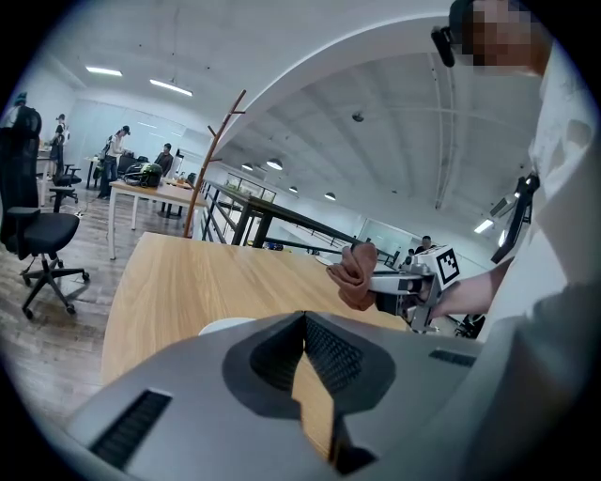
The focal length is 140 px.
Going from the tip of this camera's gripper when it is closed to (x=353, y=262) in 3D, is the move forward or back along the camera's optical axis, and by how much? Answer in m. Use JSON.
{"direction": "forward", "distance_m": 0.098}

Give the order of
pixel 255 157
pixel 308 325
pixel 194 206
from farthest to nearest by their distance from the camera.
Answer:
pixel 255 157 → pixel 194 206 → pixel 308 325

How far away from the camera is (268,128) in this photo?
3.648 metres

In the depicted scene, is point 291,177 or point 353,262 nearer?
point 353,262

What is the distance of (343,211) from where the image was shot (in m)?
5.741

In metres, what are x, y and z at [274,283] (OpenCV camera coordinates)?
(-0.096, 0.158, 0.503)

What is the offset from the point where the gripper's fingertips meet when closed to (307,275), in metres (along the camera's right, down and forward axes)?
(0.025, 0.123, 0.581)

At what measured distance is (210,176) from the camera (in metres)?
4.801

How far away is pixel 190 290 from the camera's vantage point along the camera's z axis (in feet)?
0.929

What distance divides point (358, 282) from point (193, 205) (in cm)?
109.5

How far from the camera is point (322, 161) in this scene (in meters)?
4.609

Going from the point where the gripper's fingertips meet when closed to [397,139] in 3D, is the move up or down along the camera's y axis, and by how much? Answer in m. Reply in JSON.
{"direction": "up", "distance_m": 2.386}

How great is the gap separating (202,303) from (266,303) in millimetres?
167

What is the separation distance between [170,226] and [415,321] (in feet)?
10.849

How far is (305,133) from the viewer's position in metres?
3.533

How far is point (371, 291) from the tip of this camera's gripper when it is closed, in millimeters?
161

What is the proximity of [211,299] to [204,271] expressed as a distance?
12.6 centimetres

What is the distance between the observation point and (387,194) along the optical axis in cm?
480.1

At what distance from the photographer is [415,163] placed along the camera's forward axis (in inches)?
113.79

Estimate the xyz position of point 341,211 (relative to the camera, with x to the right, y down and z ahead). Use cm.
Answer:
(170.1, -119.9, 576.7)

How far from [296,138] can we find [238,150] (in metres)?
2.728

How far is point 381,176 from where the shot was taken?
13.574 ft

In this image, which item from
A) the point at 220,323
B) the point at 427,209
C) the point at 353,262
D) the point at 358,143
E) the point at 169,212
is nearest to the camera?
the point at 353,262

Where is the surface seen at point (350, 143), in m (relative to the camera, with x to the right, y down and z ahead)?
(1.363, -2.661, 3.317)

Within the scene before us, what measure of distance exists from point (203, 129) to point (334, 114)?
4.110 meters

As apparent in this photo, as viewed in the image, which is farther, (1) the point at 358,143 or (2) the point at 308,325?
(1) the point at 358,143

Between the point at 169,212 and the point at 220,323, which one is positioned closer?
the point at 220,323
